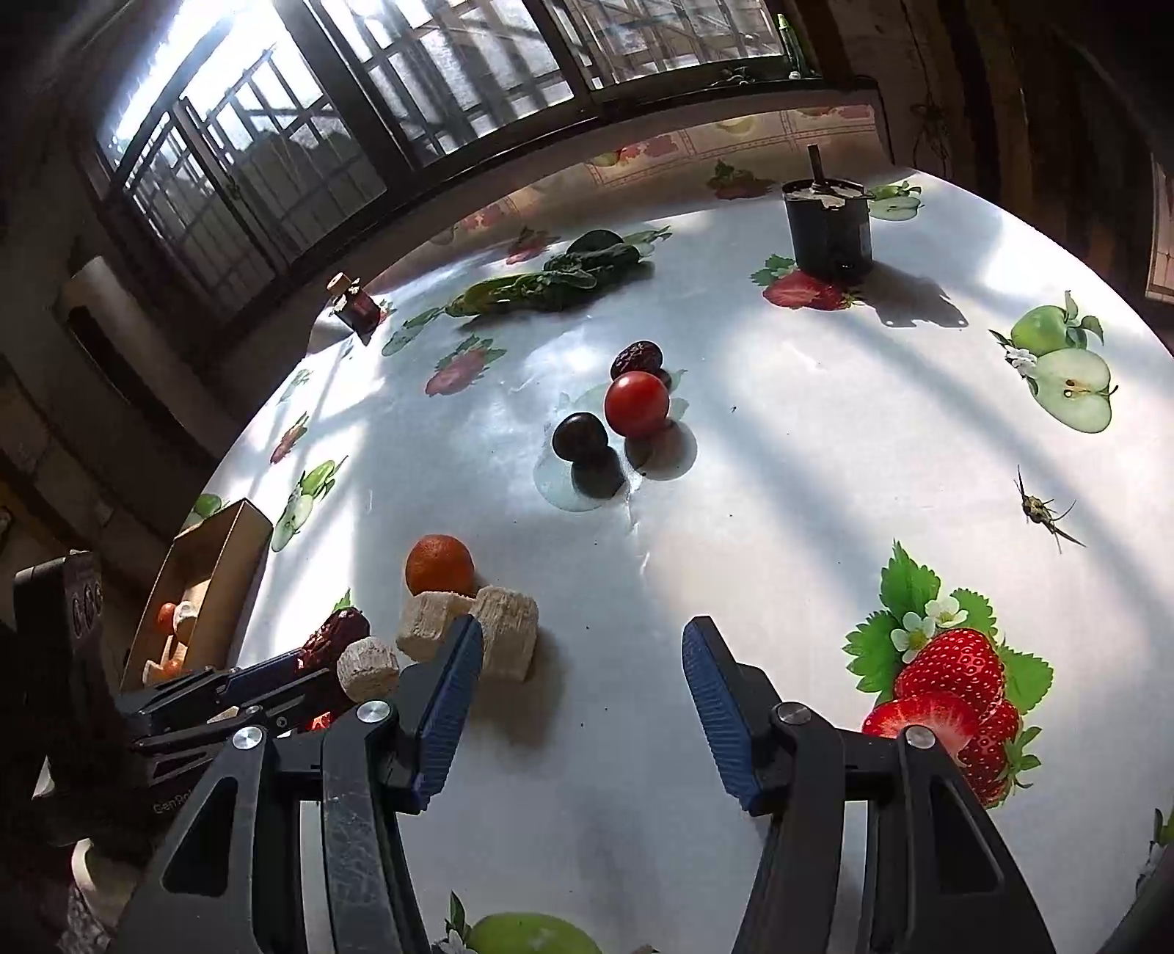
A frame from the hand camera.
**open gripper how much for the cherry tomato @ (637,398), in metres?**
Close to 0.029 metres.

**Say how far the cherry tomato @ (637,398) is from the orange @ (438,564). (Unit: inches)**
roughly 4.4 inches

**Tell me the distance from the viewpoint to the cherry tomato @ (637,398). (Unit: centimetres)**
Roughly 19.4 centimetres.

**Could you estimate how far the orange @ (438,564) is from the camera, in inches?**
Somewhere near 7.0 inches.

